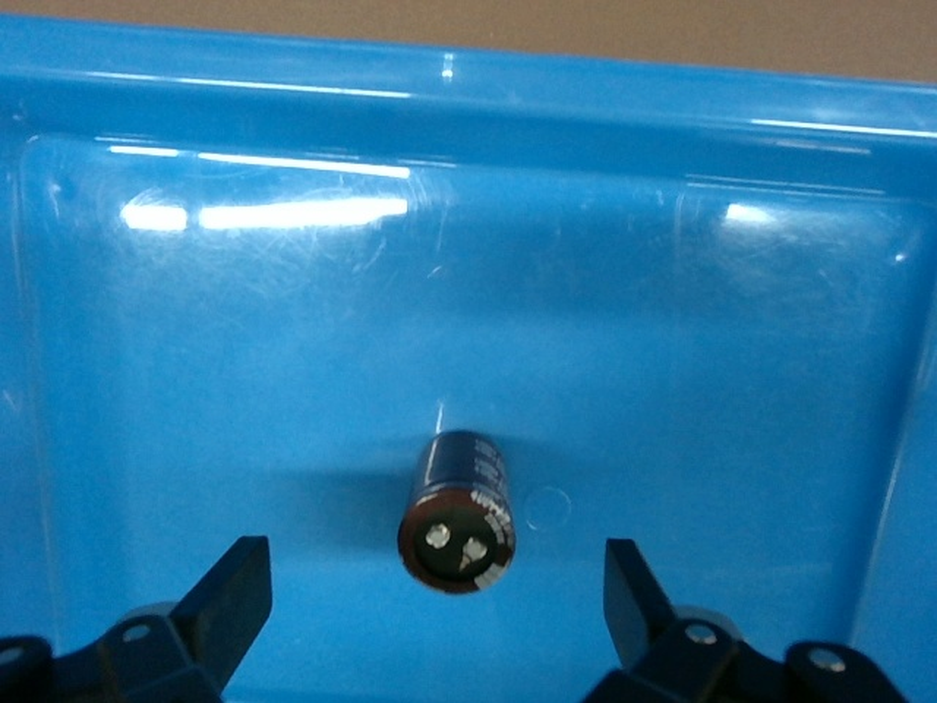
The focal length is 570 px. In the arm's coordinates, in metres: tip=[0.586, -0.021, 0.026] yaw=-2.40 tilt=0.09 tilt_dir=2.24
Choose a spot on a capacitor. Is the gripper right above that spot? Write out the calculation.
Capacitor: at (457, 526)
Where the gripper would land: (443, 525)
Offset right in the picture ≈ 0.007 m
Offset up in the picture ≈ 0.023 m
Picture right, in the arm's axes = (cos(yaw), sin(yaw)) = (cos(-2.40), sin(-2.40)) = (-0.737, -0.675)
Picture up, in the arm's axes = (-sin(yaw), cos(yaw)) = (0.675, -0.737)
Move = offset right × picture right + offset up × picture up = 0.007 × (-0.737, -0.675) + 0.023 × (0.675, -0.737) = (0.010, -0.022) m
Target = tip + move = (0.586, -0.021) + (0.010, -0.022) = (0.596, -0.043) m
Length of the move = √(0.010² + (-0.022)²) = 0.024 m
Lined up (within 0.02 m)? 0.024 ≥ 0.02, so no
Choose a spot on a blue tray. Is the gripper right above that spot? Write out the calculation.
Blue tray: at (290, 257)
Where the gripper would land: (443, 525)
Offset right in the picture ≈ -0.044 m
Offset up in the picture ≈ 0.091 m
Picture right, in the arm's axes = (cos(yaw), sin(yaw)) = (cos(-2.40), sin(-2.40)) = (-0.737, -0.675)
Picture up, in the arm's axes = (-sin(yaw), cos(yaw)) = (0.675, -0.737)
Move = offset right × picture right + offset up × picture up = -0.044 × (-0.737, -0.675) + 0.091 × (0.675, -0.737) = (0.094, -0.037) m
Target = tip + move = (0.586, -0.021) + (0.094, -0.037) = (0.680, -0.058) m
Length of the move = √(0.094² + (-0.037)²) = 0.101 m
Lined up (within 0.02 m)? 0.101 ≥ 0.02, so no
